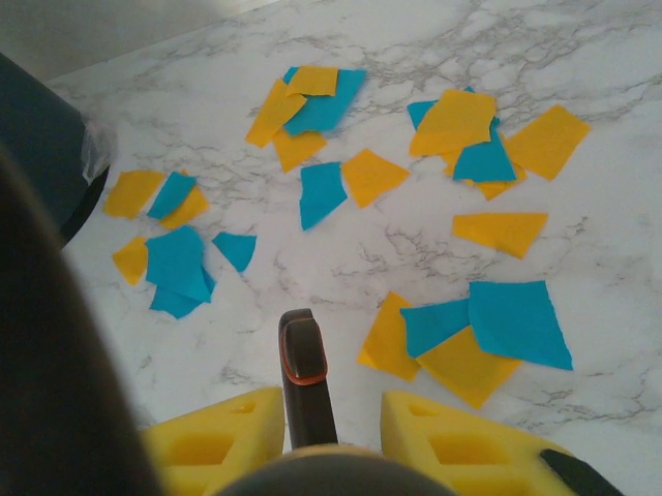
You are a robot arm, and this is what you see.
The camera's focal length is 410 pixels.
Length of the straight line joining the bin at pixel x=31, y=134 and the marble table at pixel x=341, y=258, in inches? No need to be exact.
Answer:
About 13 inches
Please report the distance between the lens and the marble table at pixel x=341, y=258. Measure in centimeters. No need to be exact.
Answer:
About 34 centimeters
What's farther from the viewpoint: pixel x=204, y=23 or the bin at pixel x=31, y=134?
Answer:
Pixel x=204, y=23
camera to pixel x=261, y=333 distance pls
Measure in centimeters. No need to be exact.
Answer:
About 34 centimeters
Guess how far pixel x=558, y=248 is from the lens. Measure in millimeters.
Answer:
About 291 millimeters
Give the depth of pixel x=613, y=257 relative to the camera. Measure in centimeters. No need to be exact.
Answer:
About 28 centimeters
